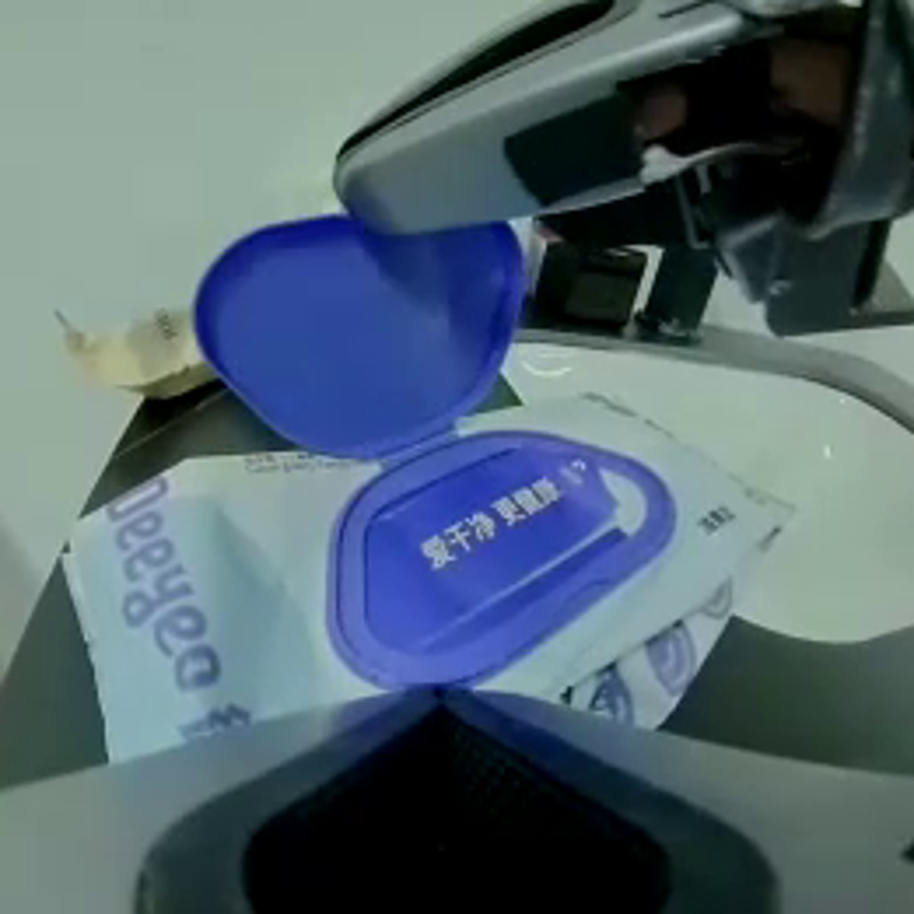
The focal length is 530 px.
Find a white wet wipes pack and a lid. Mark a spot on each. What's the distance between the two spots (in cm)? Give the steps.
White wet wipes pack: at (215, 586), depth ~ 10.5 cm
Lid: at (355, 341), depth ~ 17.1 cm
Offset across the image ~ 6.7 cm
Depth offset = 17.1 - 10.5 = 6.6 cm
Distance = sqrt(offset across the image**2 + depth offset**2) = sqrt(6.7**2 + 6.6**2) = 9.4 cm
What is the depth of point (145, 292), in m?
0.409
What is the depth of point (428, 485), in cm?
14.4
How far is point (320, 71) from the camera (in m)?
0.347
